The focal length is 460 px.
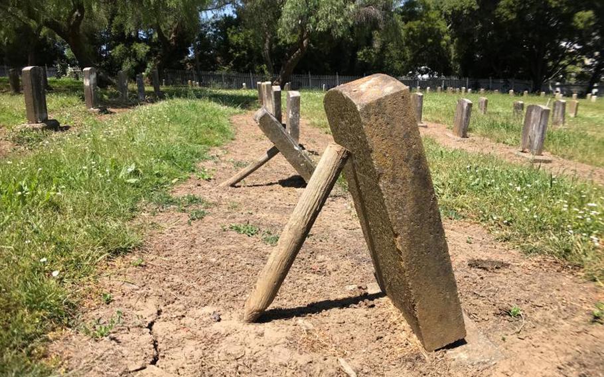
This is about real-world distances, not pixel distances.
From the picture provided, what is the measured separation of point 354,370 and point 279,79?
30616mm

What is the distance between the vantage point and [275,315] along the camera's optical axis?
3059mm

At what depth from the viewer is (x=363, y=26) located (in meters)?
30.7

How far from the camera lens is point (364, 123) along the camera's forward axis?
2.42 meters

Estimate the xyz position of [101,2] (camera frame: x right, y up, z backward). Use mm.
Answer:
(-7543, 6994, -17234)

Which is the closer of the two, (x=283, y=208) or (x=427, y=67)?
(x=283, y=208)

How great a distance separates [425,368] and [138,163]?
443 cm

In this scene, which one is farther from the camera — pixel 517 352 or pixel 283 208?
pixel 283 208

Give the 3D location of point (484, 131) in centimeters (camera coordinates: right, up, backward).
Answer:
(532, 168, -1339)

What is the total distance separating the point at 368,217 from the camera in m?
2.93

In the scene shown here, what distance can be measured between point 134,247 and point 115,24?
108 feet

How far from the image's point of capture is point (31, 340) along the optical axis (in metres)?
2.43

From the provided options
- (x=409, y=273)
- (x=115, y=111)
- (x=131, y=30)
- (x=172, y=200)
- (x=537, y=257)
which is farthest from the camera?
(x=131, y=30)

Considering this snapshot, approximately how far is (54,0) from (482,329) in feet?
54.5

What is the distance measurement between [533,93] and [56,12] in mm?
33980

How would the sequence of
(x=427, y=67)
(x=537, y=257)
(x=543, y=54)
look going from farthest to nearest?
1. (x=427, y=67)
2. (x=543, y=54)
3. (x=537, y=257)

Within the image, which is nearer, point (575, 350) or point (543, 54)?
point (575, 350)

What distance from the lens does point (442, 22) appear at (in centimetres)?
4034

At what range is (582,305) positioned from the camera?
331 cm

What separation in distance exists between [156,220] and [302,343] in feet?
7.39

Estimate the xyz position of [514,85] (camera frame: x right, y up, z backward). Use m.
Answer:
(18.87, 9.15, -40.69)

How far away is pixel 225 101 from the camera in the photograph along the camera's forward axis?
17578 millimetres

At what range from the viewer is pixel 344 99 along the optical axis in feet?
8.48
